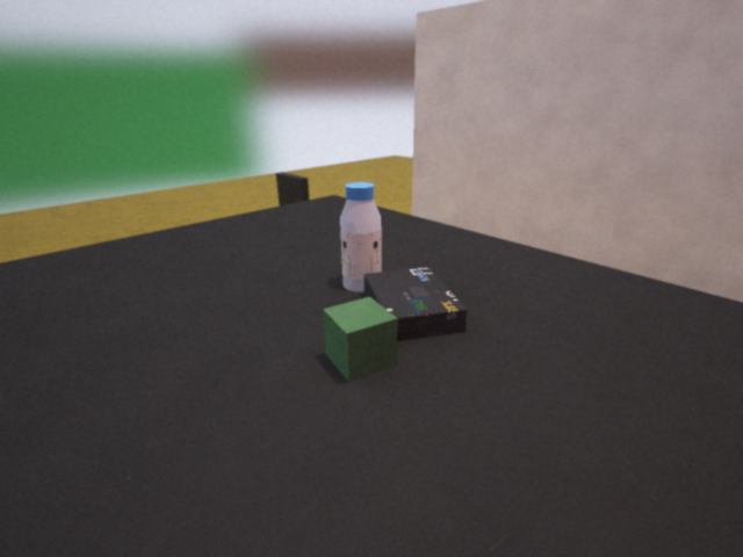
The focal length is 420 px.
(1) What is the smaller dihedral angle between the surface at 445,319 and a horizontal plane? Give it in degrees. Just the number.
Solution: 90
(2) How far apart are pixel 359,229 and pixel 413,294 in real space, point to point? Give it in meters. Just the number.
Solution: 0.091
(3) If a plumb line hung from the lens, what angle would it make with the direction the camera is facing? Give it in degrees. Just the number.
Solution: 66
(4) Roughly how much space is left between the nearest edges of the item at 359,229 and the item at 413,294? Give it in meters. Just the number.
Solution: 0.004
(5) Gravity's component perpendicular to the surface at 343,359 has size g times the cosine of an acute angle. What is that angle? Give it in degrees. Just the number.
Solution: 90
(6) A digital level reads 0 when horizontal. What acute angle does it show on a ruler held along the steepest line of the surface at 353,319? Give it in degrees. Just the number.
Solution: 0
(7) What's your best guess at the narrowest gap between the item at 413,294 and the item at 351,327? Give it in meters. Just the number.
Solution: 0.011
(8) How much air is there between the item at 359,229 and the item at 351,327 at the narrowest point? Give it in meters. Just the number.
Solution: 0.100
